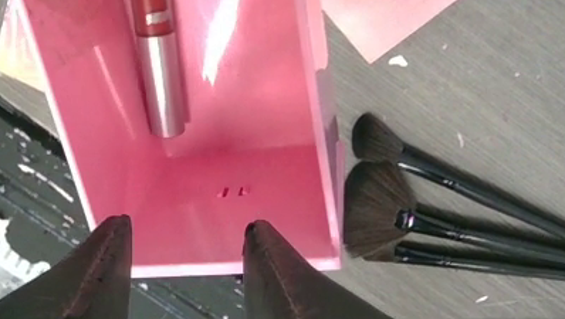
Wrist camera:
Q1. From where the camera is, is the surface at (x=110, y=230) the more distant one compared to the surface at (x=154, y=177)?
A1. No

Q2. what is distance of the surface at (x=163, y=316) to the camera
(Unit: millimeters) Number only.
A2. 497

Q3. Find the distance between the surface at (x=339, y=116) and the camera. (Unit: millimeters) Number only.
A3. 407

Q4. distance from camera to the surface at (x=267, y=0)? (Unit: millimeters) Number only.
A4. 208

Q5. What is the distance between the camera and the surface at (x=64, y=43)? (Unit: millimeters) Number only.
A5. 166

